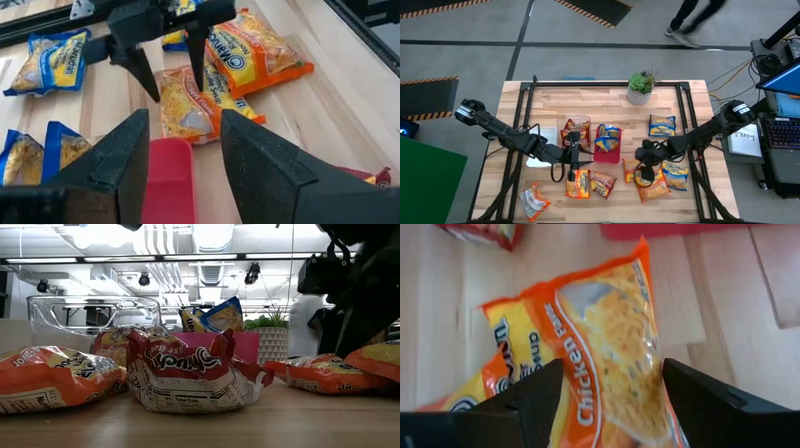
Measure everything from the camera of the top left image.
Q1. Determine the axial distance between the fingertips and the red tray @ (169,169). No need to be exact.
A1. About 17 cm

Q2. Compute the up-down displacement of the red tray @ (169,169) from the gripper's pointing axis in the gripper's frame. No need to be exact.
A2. Down 16 cm

